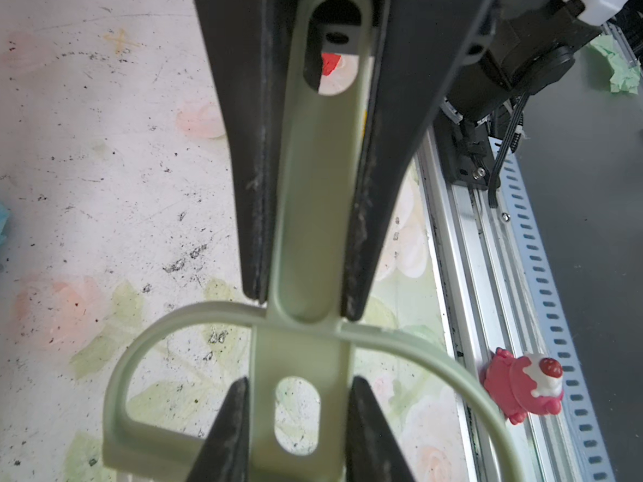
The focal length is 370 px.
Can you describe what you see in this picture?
My black gripper is holding a pale green plastic object with a curved handle-like part over a stained white surface, with a small red and white toy off to the right beside a metal rail.
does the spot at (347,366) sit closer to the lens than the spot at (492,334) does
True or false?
True.
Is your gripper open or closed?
Closed around an object
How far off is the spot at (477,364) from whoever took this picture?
About 0.327 m.
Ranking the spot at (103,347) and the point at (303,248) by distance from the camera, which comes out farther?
The spot at (103,347).
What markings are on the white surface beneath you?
It has pale green and pinkish-orange blotches along with small dark specks and scuffs.
